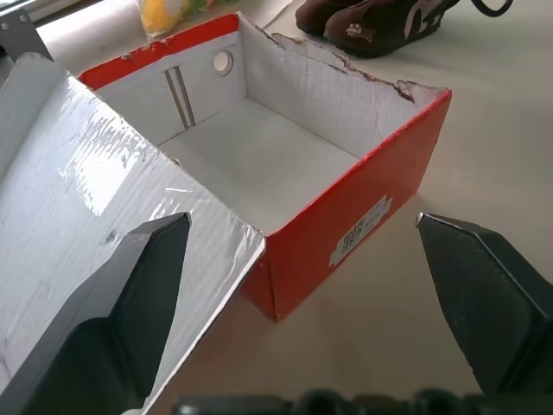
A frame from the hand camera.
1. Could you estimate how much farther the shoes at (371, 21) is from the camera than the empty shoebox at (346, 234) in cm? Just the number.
15.5
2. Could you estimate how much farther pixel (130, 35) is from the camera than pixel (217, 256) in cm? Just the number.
25.2
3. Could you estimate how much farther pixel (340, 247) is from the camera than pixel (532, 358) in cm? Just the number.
13.3
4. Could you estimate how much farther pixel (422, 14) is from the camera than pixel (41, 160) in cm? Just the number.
14.0
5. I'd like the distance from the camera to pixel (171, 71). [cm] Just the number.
28.9
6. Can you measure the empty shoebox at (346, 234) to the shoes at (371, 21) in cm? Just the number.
26.4
